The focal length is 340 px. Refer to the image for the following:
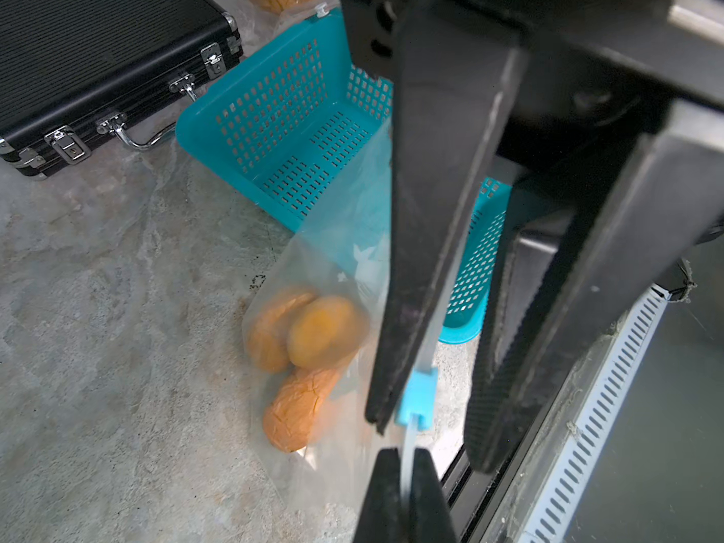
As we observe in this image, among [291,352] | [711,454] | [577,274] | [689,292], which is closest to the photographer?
[577,274]

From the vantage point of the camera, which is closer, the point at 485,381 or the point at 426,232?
the point at 426,232

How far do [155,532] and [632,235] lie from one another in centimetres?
42.4

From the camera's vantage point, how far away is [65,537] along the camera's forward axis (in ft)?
1.08

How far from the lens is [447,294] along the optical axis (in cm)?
7.0

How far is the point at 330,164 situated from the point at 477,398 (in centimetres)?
42.3

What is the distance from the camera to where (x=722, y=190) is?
50 mm

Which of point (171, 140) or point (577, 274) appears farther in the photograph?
point (171, 140)

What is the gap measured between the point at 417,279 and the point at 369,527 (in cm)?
4.6

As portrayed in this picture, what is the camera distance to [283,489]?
347 millimetres

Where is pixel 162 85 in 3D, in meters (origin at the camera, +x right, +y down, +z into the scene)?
(-0.247, -0.219, 0.458)

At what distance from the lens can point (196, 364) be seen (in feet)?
1.25

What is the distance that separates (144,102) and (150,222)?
5.80 inches

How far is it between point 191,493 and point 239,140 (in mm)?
347

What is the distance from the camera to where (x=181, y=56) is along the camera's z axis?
451mm

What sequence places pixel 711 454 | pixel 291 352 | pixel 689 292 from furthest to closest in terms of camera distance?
pixel 689 292 > pixel 711 454 > pixel 291 352

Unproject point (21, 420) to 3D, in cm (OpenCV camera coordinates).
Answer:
(-31.2, 12.8, 35.6)

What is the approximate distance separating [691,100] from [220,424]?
1.331ft

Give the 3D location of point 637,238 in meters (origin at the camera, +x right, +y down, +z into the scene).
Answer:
(0.049, -0.005, 0.056)

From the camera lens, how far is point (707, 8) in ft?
0.16

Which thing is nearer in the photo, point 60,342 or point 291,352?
point 291,352

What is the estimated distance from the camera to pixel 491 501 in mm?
349

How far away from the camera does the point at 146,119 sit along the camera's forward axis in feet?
1.57
